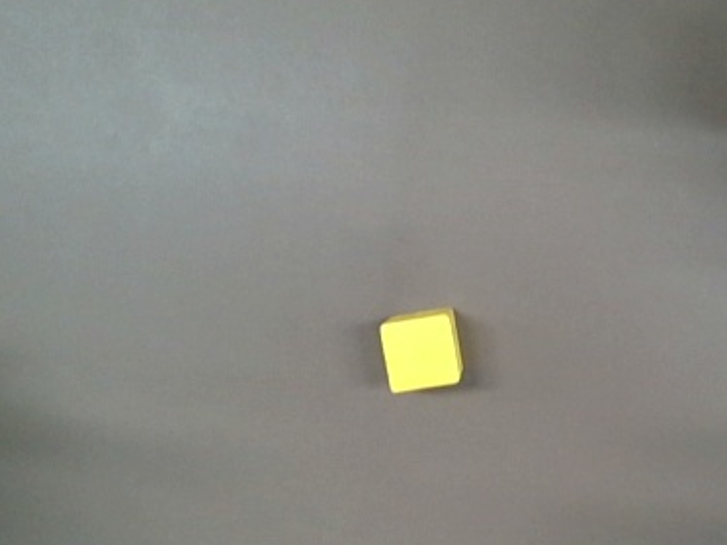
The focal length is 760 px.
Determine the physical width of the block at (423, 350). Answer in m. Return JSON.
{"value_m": 0.056}
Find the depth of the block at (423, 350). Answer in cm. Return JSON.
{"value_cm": 52.6}
